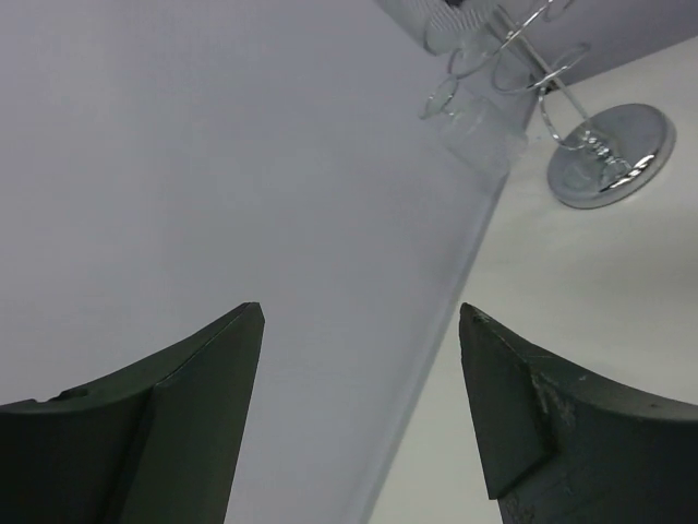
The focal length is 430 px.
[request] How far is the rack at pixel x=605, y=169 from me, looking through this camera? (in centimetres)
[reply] 51.3 cm from the camera.
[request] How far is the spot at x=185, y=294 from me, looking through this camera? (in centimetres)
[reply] 48.9 cm from the camera.
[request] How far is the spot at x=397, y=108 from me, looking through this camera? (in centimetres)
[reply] 62.9 cm from the camera.
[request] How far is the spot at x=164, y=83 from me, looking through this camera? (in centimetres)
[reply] 48.1 cm from the camera.
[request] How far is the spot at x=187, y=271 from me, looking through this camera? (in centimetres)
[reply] 49.1 cm from the camera.
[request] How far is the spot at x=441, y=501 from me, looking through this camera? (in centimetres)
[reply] 47.7 cm from the camera.
